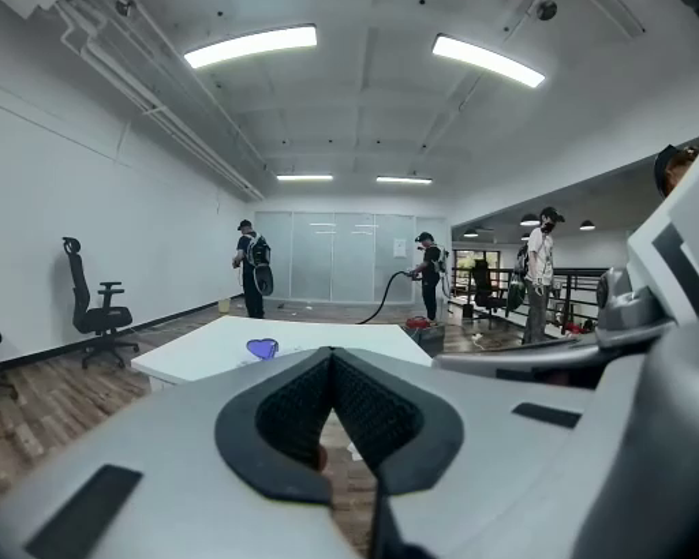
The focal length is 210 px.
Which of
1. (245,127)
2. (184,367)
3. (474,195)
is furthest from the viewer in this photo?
(474,195)

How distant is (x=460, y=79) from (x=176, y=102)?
159.81 inches

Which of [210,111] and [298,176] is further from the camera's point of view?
[298,176]

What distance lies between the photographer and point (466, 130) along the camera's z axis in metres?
3.08

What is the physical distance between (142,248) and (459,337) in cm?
440.1

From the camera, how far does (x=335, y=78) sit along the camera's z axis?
2076mm

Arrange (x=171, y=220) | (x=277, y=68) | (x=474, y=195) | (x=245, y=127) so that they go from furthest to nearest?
(x=474, y=195) → (x=245, y=127) → (x=171, y=220) → (x=277, y=68)

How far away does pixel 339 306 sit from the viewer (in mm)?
4705

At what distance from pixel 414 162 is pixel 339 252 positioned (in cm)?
284.4

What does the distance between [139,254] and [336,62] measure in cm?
357.9

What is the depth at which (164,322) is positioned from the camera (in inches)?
90.22

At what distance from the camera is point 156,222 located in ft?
6.59

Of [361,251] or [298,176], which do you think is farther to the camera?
[361,251]

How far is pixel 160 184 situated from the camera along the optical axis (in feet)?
6.39

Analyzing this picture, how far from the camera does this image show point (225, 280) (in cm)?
391.7

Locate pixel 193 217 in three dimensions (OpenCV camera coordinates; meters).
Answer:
(-2.598, -0.981, 2.757)

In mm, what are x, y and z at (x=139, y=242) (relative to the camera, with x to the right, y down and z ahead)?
(-2591, -383, 1788)

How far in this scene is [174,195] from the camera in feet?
7.39

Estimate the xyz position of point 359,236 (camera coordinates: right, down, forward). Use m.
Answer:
(0.259, -1.042, 4.935)

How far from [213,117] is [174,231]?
1.89 m

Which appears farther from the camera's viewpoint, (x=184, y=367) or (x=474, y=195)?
(x=474, y=195)

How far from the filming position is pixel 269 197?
4.75m

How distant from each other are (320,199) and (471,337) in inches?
168.78
